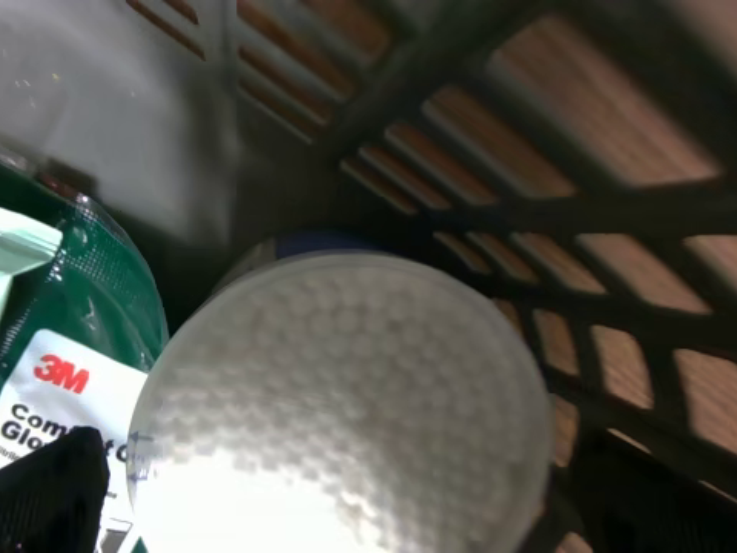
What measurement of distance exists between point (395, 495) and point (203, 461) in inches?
1.49

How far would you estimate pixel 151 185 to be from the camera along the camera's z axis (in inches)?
6.04

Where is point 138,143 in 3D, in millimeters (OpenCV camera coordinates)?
(-72, -41, 151)

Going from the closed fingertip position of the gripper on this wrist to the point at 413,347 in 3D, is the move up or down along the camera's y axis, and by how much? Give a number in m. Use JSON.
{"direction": "up", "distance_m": 0.020}

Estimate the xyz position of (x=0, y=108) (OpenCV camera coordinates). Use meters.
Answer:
(-0.111, -0.051, 0.142)

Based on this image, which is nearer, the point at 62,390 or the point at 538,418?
the point at 538,418

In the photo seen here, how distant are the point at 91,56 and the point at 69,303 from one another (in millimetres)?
76

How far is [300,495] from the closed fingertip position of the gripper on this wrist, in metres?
0.011

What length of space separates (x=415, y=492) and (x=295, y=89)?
0.408ft

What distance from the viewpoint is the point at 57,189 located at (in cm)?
14.8

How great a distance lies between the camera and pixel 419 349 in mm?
97

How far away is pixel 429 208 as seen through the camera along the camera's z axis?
0.181 m

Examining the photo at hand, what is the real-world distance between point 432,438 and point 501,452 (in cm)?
1.5

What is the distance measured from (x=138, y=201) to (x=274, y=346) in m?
0.091

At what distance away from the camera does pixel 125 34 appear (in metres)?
0.145

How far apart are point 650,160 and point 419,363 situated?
0.159m

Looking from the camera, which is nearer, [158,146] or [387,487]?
[387,487]

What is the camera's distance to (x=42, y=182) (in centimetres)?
14.6

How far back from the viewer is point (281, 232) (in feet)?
0.542

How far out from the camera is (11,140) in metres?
0.144

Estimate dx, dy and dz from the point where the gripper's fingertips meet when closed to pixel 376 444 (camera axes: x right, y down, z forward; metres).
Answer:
(0.008, -0.001, 0.002)

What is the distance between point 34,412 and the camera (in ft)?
0.494

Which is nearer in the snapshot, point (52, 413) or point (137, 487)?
point (137, 487)

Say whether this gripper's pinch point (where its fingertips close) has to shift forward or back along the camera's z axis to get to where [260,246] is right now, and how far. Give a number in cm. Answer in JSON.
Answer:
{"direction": "forward", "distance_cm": 6.8}

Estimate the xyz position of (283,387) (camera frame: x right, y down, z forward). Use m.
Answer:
(-0.016, 0.021, 0.093)
